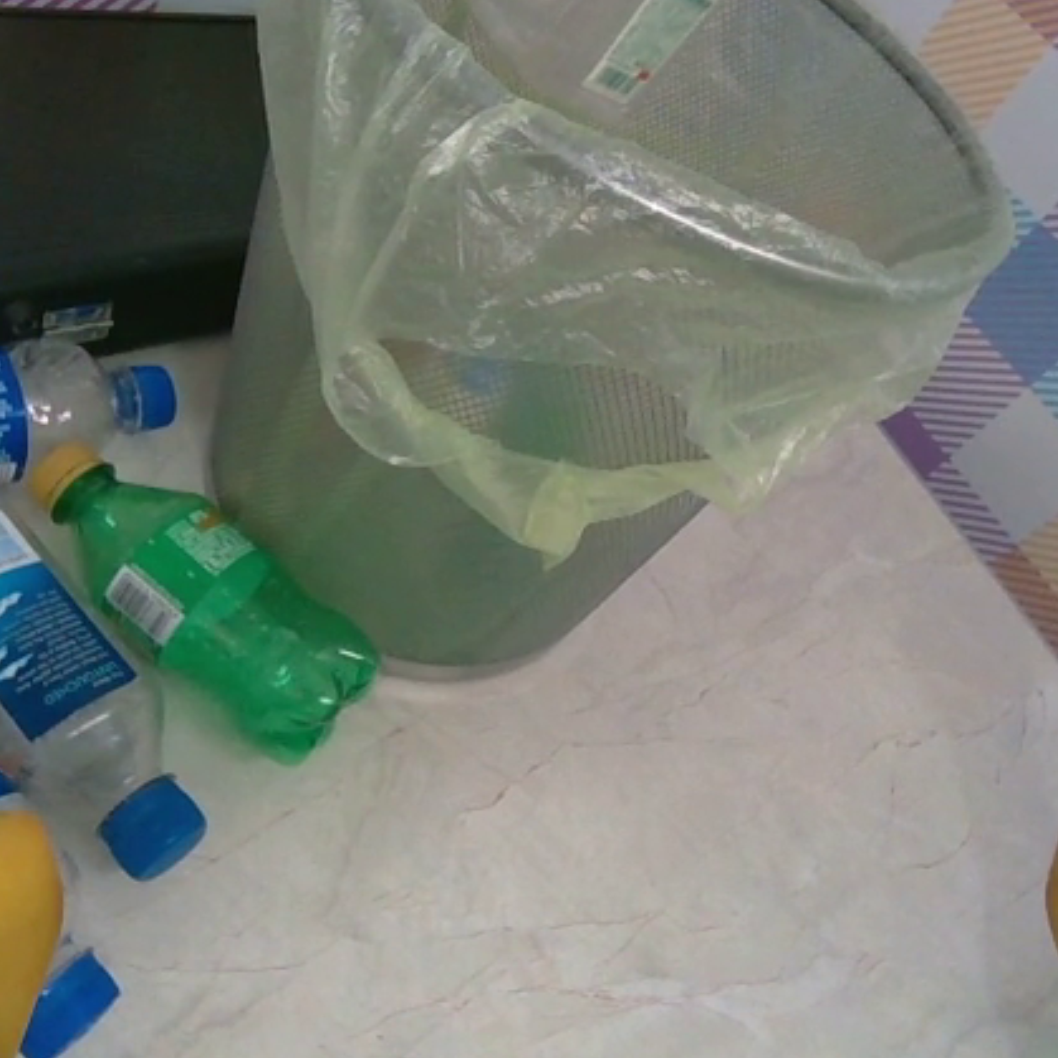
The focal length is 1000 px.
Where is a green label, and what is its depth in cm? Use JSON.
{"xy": [195, 569], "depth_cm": 38.0}
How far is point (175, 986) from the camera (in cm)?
34.5
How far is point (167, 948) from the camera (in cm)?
35.1
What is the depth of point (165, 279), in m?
0.469
